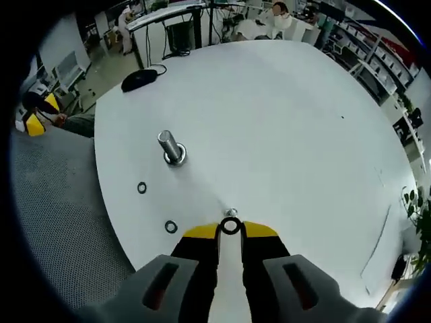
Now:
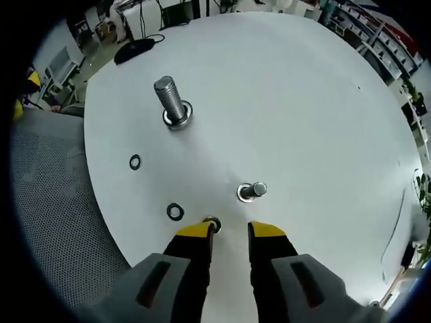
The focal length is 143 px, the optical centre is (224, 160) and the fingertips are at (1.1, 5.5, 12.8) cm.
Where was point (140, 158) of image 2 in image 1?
[145, 185]
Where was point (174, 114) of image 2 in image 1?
[172, 156]
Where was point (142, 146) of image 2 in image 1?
[146, 175]
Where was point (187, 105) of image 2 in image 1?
[182, 148]
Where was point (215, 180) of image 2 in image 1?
[207, 205]
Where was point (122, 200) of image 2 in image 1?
[131, 216]
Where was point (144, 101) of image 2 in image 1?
[148, 136]
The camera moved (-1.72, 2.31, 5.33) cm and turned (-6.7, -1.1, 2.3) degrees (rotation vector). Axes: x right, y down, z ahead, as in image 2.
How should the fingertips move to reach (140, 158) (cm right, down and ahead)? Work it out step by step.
Match in image 1: (145, 185)
Lens distortion: too large to triangulate
Depth ≈ 15.2 cm
Right of the camera ≈ -10.3 cm
Down from the camera ≈ -0.3 cm
From the fingertips = (right, down, depth) − fingertips = (-10.3, -0.3, 15.2) − (1.1, 5.5, 12.8) = (-11.4, -5.8, 2.4) cm
Between the fingers? no
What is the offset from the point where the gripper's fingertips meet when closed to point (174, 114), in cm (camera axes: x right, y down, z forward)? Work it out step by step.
Match in image 1: (172, 156)
Lens distortion: too large to triangulate
Depth ≈ 13.8 cm
Right of the camera ≈ -5.3 cm
Down from the camera ≈ -4.9 cm
From the fingertips = (right, down, depth) − fingertips = (-5.3, -4.9, 13.8) − (1.1, 5.5, 12.8) = (-6.4, -10.4, 1.0) cm
Between the fingers? no
